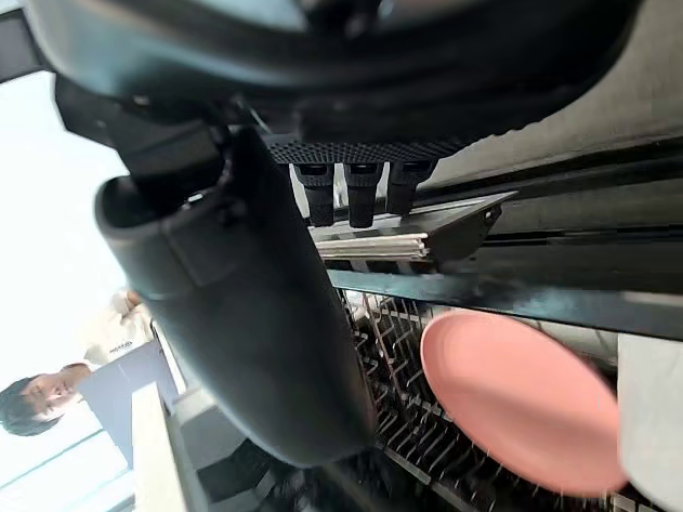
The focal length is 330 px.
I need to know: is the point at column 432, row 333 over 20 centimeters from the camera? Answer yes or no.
yes
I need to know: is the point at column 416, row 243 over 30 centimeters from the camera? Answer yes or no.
no
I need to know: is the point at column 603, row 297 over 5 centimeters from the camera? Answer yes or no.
yes
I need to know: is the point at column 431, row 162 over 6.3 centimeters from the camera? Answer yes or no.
yes
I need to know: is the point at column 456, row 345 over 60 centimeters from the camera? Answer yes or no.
no
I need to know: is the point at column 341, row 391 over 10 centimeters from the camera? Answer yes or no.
no
